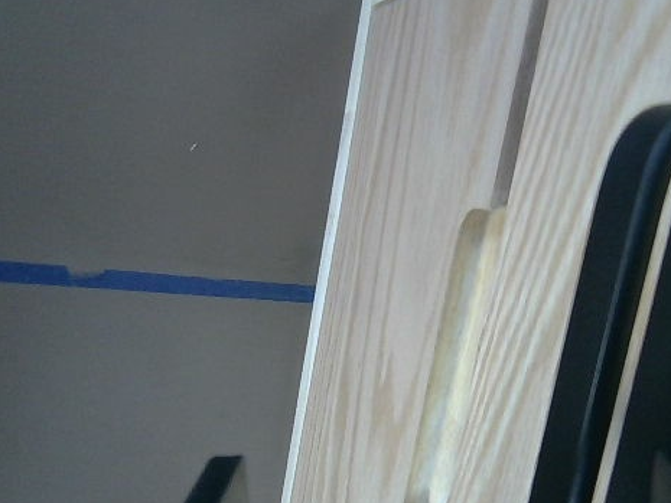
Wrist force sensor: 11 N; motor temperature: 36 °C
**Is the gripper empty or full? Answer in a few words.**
It looks empty.

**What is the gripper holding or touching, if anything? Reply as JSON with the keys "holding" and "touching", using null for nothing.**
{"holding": null, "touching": null}

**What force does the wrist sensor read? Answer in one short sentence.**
The wrist force sensor reads 11 N.

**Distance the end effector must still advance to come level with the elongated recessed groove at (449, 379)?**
approximately 8.8 centimetres

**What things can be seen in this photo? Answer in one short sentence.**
There is a pale wooden board with slots cut into it, a black piece with a rounded end, a grey surface with a strip of blue tape, and a dark gripper tip at the bottom edge.

